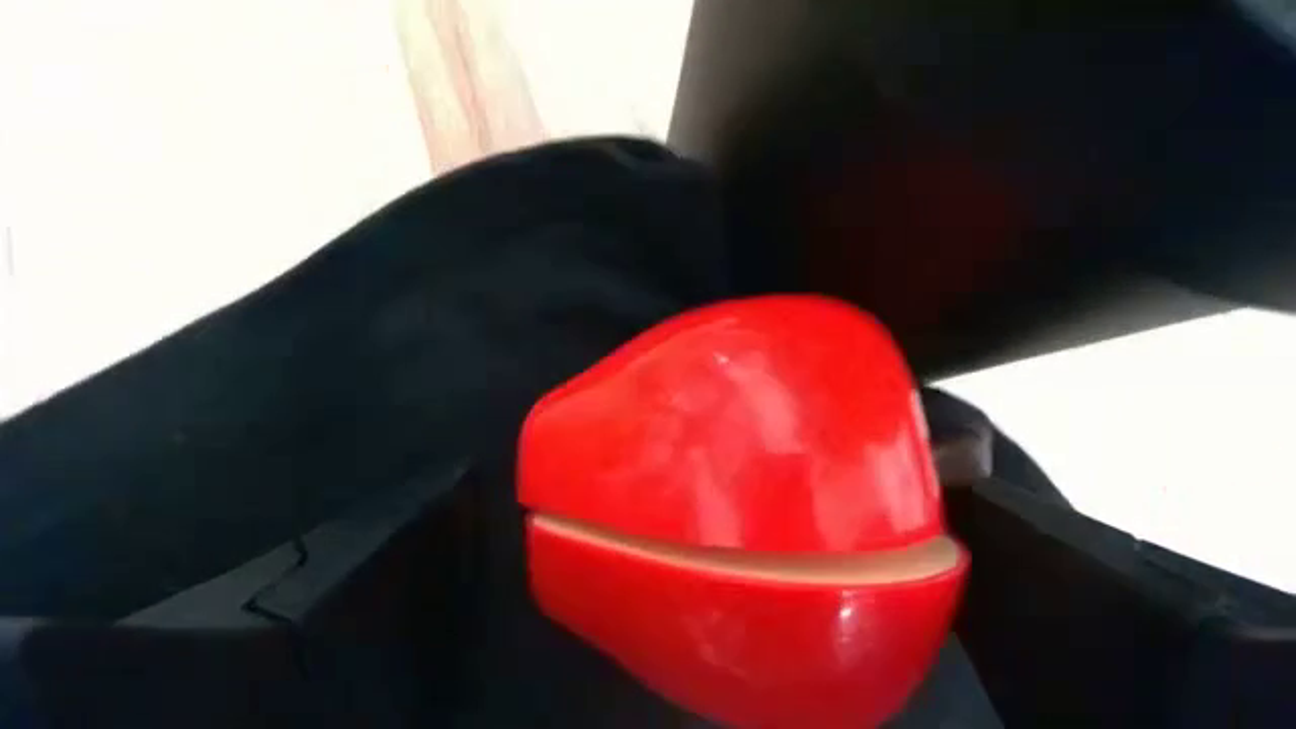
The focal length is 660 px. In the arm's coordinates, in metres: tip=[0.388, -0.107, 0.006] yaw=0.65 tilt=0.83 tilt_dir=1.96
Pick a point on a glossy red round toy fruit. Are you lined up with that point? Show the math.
Glossy red round toy fruit: at (734, 531)
Where the gripper would land if lowered straight down: (706, 480)
Gap right in the image: about -0.008 m (measured parallel to the ground, though from here the point appears right of the landing spot)
Gap up in the image: about -0.014 m
Image right, in the arm's axes = (cos(yaw), sin(yaw)) = (cos(0.65), sin(0.65)) = (0.796, 0.605)
Image up, in the arm's axes = (-sin(yaw), cos(yaw)) = (-0.605, 0.796)
Move = gap right * image right + gap up * image up = -0.008 * (0.796, 0.605) + (-0.014) * (-0.605, 0.796) = (0.002, -0.016) m
Goal = tip + move = (0.388, -0.107) + (0.002, -0.016) = (0.390, -0.123) m
Length of the move = sqrt(0.002^2 + (-0.016)^2) = 0.016 m
Lined up (within 0.02 m)? 0.016 < 0.02, so yes
